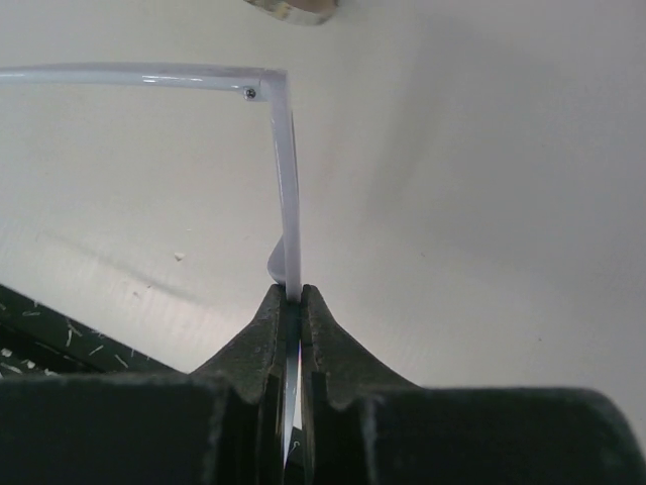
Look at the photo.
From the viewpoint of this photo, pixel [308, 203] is 26.9cm away.
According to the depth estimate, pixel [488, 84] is 26.1cm from the camera.
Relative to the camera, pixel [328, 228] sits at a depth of 27.1cm.
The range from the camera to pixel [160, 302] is 27.7cm.
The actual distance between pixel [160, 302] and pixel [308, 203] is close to 11.6cm.
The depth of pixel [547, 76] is 26.0cm.
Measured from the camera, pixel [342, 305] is 27.6cm away.
